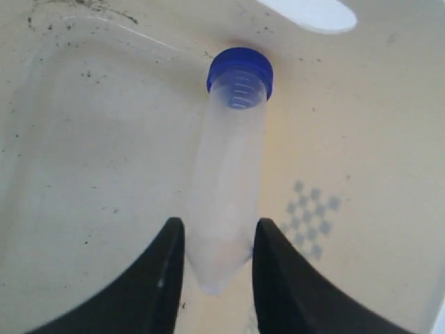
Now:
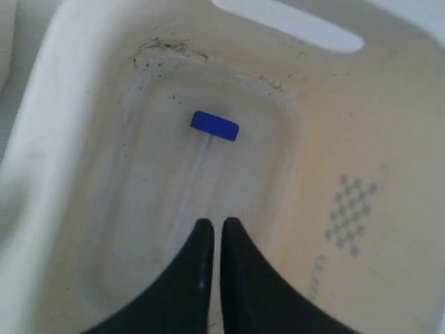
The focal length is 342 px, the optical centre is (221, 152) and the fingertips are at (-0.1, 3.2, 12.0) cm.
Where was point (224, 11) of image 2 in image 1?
out of view
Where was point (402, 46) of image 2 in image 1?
[406, 31]
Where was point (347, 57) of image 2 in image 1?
[328, 38]
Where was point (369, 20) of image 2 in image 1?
out of view
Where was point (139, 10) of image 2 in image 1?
out of view
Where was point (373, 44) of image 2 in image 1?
[368, 23]
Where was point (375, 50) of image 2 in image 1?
[370, 32]
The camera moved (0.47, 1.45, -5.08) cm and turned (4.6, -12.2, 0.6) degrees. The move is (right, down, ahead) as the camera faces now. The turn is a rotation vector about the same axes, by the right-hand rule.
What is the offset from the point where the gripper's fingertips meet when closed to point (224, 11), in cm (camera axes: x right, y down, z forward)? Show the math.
In image 1: out of view, so can't triangulate
Depth by eye ≈ 14.8 cm
Right of the camera = (x − centre x) × depth / focal length = (224 − 221) × 14.8 / 342 = 0.1 cm
Down from the camera = (y − centre y) × depth / focal length = (11 − 152) × 14.8 / 342 = -6.1 cm
Offset = (right, down, depth) − fingertips = (0.1, -6.1, 14.8) − (-0.1, 3.2, 12.0) = (0.2, -9.3, 2.8) cm
Between the fingers? no
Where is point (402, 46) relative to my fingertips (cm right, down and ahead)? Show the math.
In image 1: (406, 31)
Lens distortion: small
Without the rotation = (406, 31) rotated by (-4.6, 12.2, -0.6) degrees = (506, 43)
Parallax in x = 506 − 402 = 104 px
Pixels from centre = 506 − 221 = 285 px
Depth = (focal length × move right − pixels from centre × move ahead) / parallax = (342 × 0.47 − 285 × (-5.08)) / 104 = (160.74 − (-1447.8)) / 104 = 1608.54 / 104 = 15.5 cm
Right of the camera = (x − centre x) × depth / focal length = (402 − 221) × 15.5 / 342 = 8.2 cm
Down from the camera = (y − centre y) × depth / focal length = (46 − 152) × 15.5 / 342 = -4.8 cm
Offset = (right, down, depth) − fingertips = (8.2, -4.8, 15.5) − (-0.1, 3.2, 12.0) = (8.3, -8.0, 3.5) cm
Between the fingers? no
